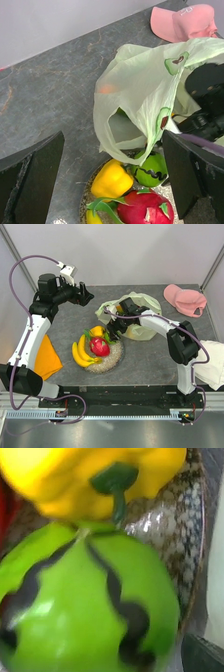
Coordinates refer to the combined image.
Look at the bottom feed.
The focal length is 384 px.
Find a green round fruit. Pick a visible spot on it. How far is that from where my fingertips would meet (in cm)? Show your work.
Where the fingertips would meet: pixel (73, 645), depth ≈ 14.9 cm
Green round fruit: pixel (80, 614), depth ≈ 13.1 cm
Forward = object depth − fingertip depth = 13.1 − 14.9 = -1.8 cm
Right of the fingertips ≈ 0.3 cm
Down from the fingertips ≈ -1.3 cm
Total distance = √(forward² + right² + down²) = √((-1.8)² + 0.3² + (-1.3)²) = 2.2 cm
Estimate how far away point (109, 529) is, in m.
0.149
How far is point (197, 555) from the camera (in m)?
0.180
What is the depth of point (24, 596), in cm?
13.6
